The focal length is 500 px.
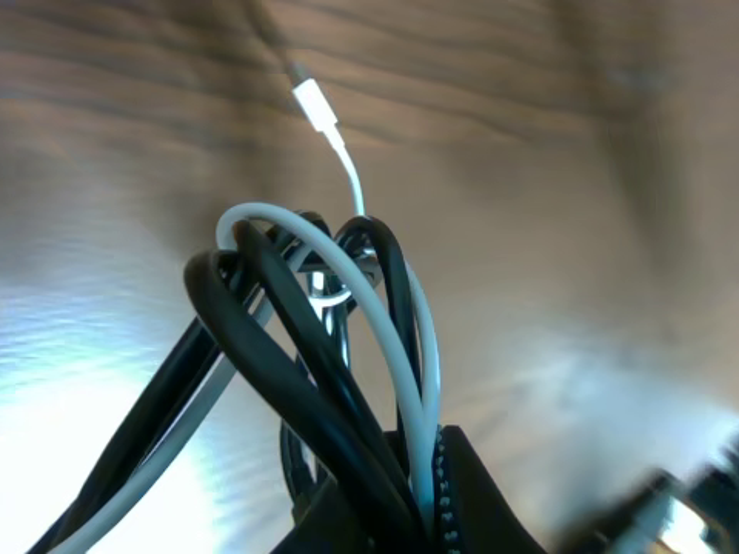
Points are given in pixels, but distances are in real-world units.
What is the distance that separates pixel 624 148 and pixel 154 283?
34.8 centimetres

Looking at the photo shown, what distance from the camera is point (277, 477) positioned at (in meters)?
0.264

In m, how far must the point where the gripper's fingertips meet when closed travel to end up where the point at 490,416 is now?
0.279

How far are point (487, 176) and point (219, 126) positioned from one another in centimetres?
16.1

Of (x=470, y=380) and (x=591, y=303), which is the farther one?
(x=591, y=303)

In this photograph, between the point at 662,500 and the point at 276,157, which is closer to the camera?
the point at 276,157

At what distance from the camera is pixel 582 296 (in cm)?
38.7

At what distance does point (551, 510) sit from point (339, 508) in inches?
17.56

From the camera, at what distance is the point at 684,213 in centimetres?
45.7

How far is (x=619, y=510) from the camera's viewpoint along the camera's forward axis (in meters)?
0.518

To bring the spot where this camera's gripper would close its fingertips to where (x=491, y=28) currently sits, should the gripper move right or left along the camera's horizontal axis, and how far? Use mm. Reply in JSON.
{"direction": "right", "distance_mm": 62}

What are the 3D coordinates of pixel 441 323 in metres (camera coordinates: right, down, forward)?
(0.044, 0.029, 0.305)

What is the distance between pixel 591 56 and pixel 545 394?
0.254 meters

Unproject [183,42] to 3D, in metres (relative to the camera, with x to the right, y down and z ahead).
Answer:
(-0.070, -0.090, 0.196)

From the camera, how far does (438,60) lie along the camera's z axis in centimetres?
26.2

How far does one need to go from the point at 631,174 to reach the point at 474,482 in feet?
1.303

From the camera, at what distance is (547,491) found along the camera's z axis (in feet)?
1.387

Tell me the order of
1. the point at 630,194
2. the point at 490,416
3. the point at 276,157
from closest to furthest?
the point at 276,157, the point at 490,416, the point at 630,194

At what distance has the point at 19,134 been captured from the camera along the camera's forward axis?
0.579 feet

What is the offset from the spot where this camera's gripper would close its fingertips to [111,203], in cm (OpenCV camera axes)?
(-10.4, -6.1, 10.1)

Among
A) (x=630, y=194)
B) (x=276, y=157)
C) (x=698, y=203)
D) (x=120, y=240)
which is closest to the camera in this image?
(x=120, y=240)

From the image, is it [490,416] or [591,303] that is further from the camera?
[591,303]

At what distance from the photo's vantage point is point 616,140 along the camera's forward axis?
1.212ft

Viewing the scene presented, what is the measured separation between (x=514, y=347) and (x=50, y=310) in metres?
0.275

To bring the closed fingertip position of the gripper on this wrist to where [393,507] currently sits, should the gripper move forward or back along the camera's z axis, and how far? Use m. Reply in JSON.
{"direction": "back", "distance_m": 0.030}

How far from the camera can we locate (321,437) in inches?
2.53

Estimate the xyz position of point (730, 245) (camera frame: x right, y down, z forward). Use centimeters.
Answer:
(41.8, -3.7, 54.1)
